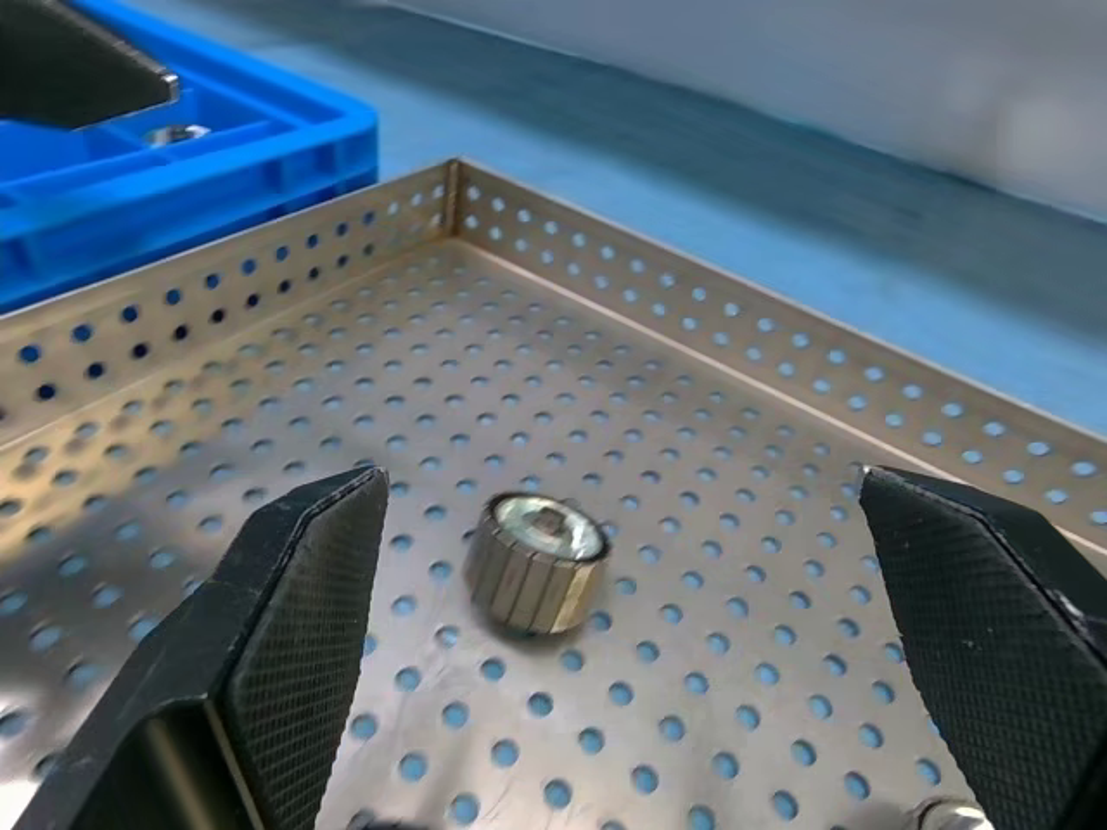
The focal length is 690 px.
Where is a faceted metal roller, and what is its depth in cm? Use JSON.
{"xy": [537, 552], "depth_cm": 16.7}
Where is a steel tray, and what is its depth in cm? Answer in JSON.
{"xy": [447, 327], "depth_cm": 28.5}
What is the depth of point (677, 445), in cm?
25.4
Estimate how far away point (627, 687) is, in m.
0.179
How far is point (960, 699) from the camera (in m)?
0.076
